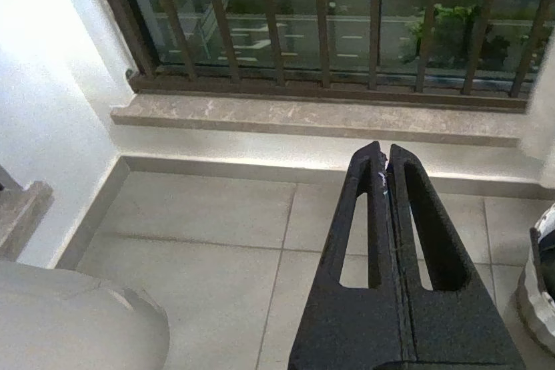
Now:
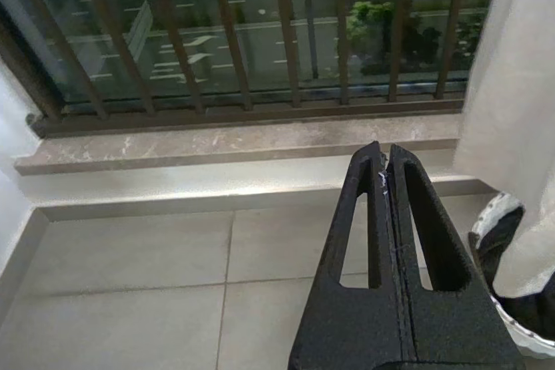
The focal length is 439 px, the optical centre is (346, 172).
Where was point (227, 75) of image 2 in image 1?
[311, 53]
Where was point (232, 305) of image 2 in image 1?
[286, 270]
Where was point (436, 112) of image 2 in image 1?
[508, 110]
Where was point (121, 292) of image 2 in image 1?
[186, 243]
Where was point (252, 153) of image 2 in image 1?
[324, 129]
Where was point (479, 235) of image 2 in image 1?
[541, 233]
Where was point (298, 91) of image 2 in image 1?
[375, 75]
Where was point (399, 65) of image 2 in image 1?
[477, 62]
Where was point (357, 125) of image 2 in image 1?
[428, 114]
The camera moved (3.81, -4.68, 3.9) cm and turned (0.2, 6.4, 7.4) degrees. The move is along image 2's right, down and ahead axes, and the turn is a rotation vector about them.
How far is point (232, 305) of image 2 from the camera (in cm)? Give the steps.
Same point in image 1: (286, 270)
Lens distortion: small
With the camera's turn undone = (286, 270) rotated by (-0.2, -6.4, -7.4) degrees = (249, 284)
Shift in y = 284 − 305 = -21 px
Pixels from centre = 284 − 172 = 112 px
Depth = (focal length × move down − pixels from centre × move ahead) / shift = (439 × (-4.68) − 112 × 3.9) / (-21) = (-2054.52 − 436.8) / (-21) = -2491.32 / (-21) = 118.6 cm
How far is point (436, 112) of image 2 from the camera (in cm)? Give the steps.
Same point in image 1: (508, 110)
Lens distortion: small
With the camera's turn undone = (508, 110) rotated by (-0.2, -6.4, -7.4) degrees = (446, 97)
Shift in y = 97 − 112 = -15 px
Pixels from centre = 97 − 172 = -75 px
Depth = (focal length × move down − pixels from centre × move ahead) / shift = (439 × (-4.68) − (-75) × 3.9) / (-15) = (-2054.52 − (-292.5)) / (-15) = -1762.02 / (-15) = 117.5 cm
